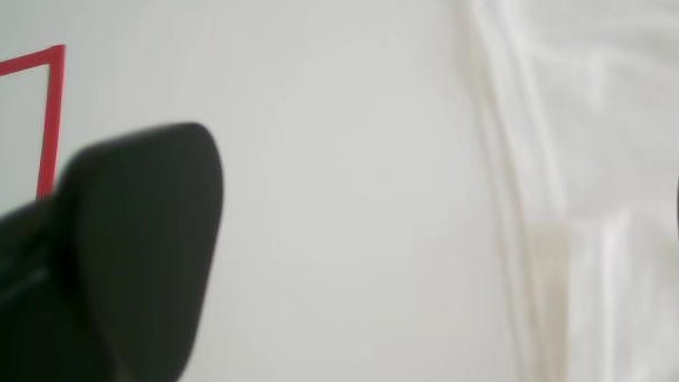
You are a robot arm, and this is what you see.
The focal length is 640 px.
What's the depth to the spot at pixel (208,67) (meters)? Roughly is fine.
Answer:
It's about 0.33 m away.
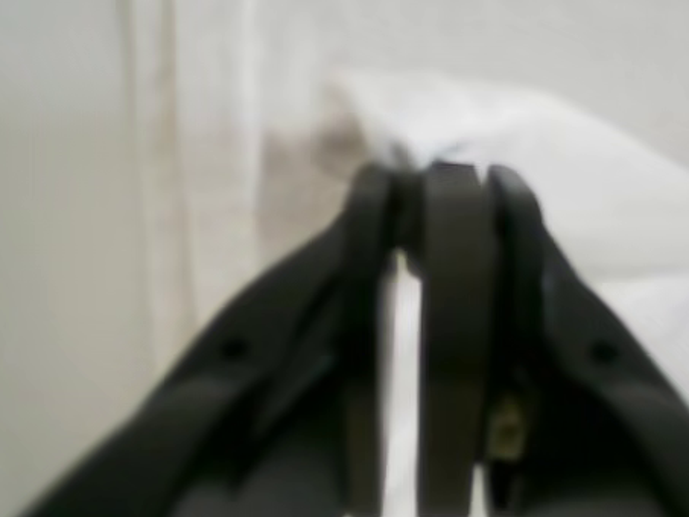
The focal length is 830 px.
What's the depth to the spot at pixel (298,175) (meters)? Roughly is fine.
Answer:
It's about 0.18 m away.
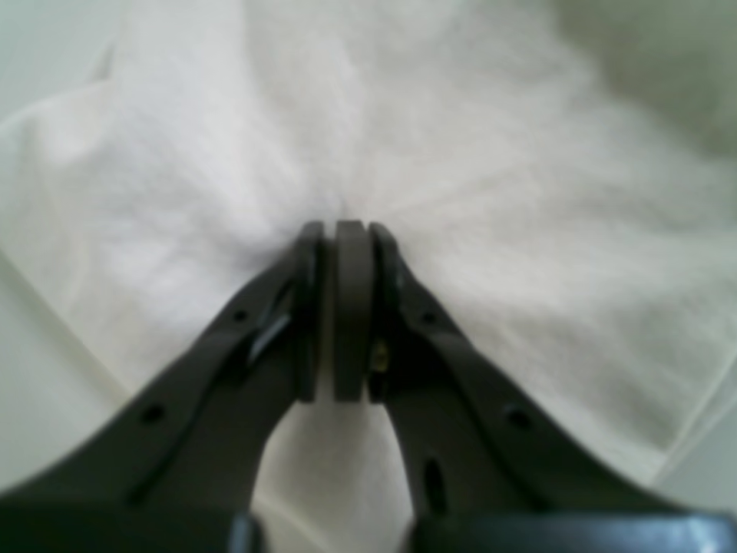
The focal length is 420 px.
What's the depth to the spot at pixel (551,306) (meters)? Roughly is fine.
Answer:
It's about 0.12 m away.
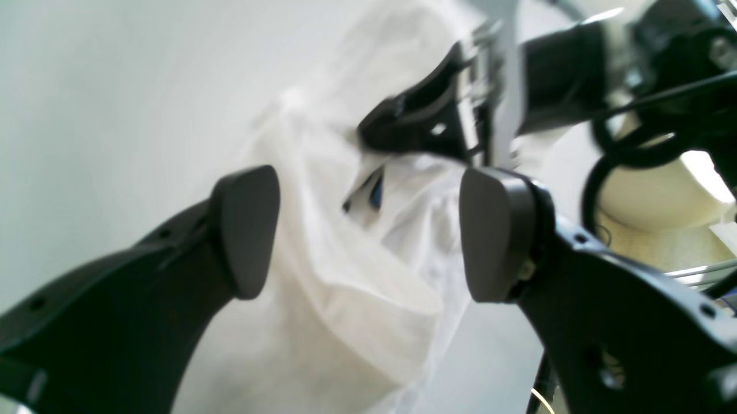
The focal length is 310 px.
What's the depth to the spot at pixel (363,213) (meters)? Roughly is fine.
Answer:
It's about 0.23 m away.
